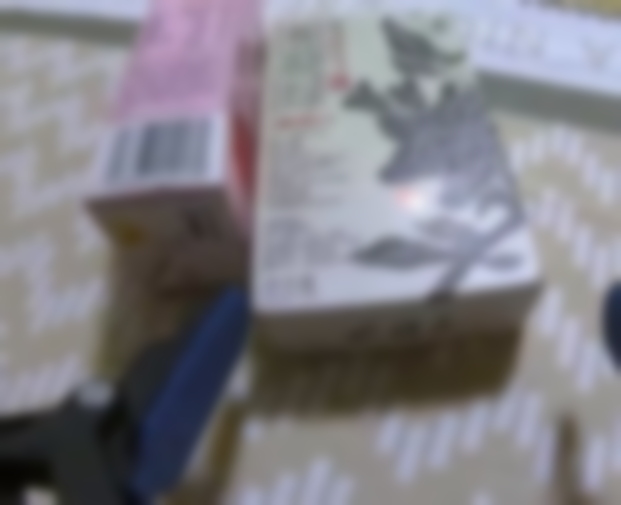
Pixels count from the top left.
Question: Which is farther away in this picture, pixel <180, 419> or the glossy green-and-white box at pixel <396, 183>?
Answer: My answer is the glossy green-and-white box at pixel <396, 183>.

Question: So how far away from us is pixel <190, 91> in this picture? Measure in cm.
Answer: It's roughly 13.3 cm from the lens.

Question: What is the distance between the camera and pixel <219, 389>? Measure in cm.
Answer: Pixel <219, 389> sits about 10.7 cm away.

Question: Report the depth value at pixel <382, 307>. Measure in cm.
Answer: I'd say 12.1 cm.

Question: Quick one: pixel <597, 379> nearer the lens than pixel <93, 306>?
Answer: Yes

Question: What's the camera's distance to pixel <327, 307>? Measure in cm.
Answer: It's roughly 12.1 cm from the lens.

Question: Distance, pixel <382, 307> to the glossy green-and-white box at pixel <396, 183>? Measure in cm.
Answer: My estimate is 3.5 cm.

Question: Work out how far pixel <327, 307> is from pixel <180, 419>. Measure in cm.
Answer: approx 4.6 cm

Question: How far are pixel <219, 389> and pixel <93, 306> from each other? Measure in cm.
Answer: 7.8 cm or so.

